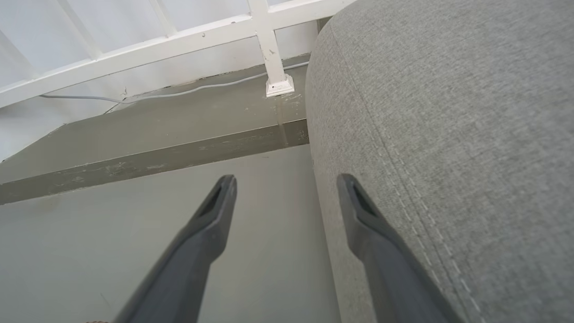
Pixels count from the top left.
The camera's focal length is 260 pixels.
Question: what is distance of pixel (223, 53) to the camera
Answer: 786 mm.

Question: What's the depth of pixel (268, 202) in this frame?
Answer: 504 mm.

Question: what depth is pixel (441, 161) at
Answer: 107 mm.

